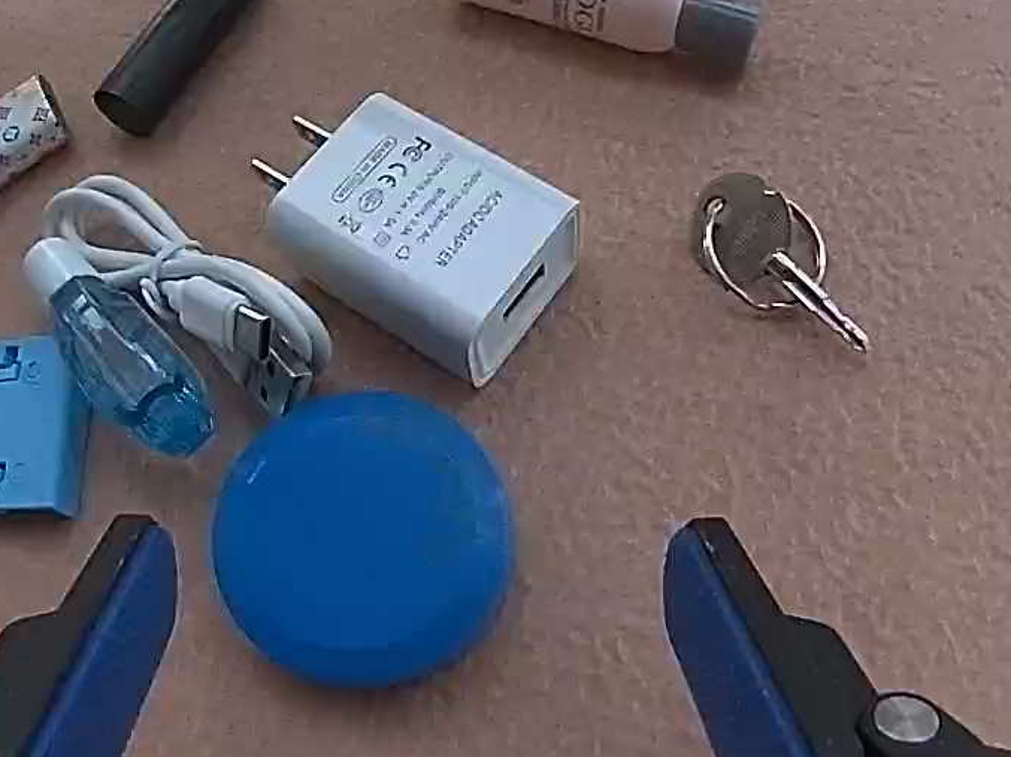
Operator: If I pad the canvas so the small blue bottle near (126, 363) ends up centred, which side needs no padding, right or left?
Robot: right
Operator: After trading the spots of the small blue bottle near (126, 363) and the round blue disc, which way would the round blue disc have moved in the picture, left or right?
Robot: left
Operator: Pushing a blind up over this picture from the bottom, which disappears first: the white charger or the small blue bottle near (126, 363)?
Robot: the small blue bottle
